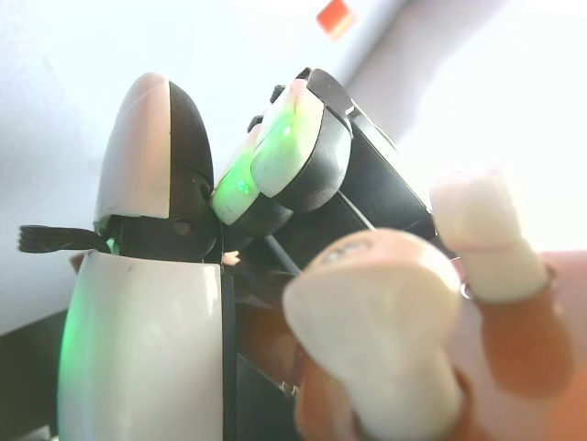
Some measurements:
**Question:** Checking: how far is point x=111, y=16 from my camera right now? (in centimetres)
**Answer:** around 17.7 centimetres

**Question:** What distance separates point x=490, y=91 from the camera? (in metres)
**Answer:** around 0.294 metres

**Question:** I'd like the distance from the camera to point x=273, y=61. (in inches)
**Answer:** around 11.2 inches

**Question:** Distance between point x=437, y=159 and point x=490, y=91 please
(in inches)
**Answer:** around 3.7 inches

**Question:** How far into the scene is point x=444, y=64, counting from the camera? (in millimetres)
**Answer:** around 307 millimetres

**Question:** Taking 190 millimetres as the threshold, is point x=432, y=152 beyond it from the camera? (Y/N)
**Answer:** Y

